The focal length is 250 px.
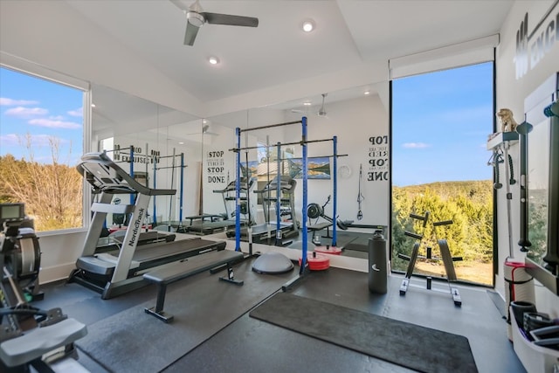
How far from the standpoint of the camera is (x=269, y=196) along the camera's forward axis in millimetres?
5410

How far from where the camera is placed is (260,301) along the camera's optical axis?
2857mm

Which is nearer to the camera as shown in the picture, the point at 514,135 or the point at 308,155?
the point at 514,135

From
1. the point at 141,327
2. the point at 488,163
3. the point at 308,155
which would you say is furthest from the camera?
the point at 308,155

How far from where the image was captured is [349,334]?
219cm

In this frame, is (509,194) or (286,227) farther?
(286,227)

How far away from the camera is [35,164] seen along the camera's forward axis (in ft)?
11.6

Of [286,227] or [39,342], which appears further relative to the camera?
[286,227]

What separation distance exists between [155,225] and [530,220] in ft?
20.3

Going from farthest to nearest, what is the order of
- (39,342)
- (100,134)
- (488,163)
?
1. (100,134)
2. (488,163)
3. (39,342)

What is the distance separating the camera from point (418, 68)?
3.75 m

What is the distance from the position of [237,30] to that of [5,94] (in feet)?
10.4

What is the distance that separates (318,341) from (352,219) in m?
2.86

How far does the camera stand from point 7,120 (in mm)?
3246

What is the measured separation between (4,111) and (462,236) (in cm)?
640

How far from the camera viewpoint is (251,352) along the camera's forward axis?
1965 mm

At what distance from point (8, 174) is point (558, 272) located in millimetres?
5420

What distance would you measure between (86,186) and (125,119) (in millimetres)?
1455

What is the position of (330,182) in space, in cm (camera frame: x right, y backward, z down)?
(101, -498, -9)

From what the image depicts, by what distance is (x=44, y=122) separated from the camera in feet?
11.8

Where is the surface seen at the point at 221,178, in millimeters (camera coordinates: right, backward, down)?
(-1371, -5961, -186)

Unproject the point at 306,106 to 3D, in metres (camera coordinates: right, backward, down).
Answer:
(0.52, -4.93, -1.57)

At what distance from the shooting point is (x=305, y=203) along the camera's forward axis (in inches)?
144
